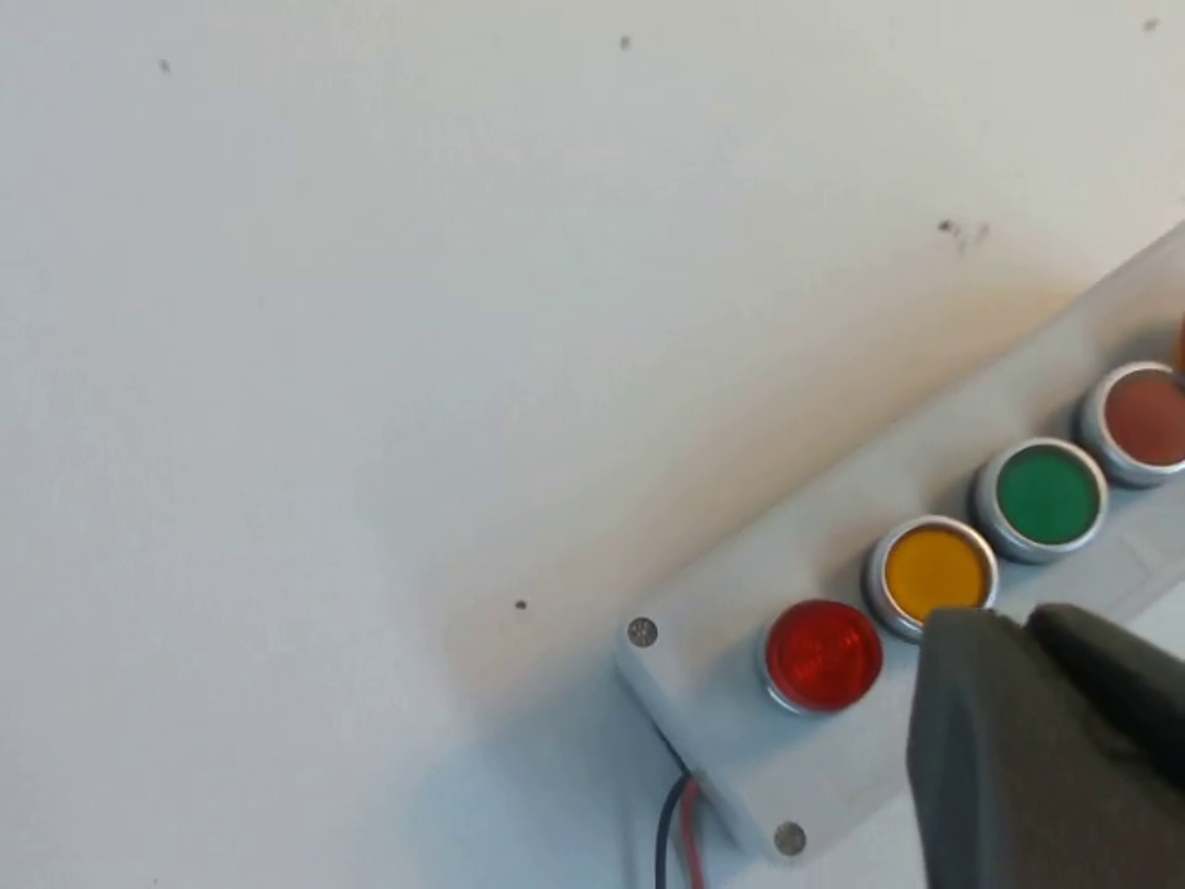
Does the bright red button at (824, 652) stretch wider than 4.4 cm?
no
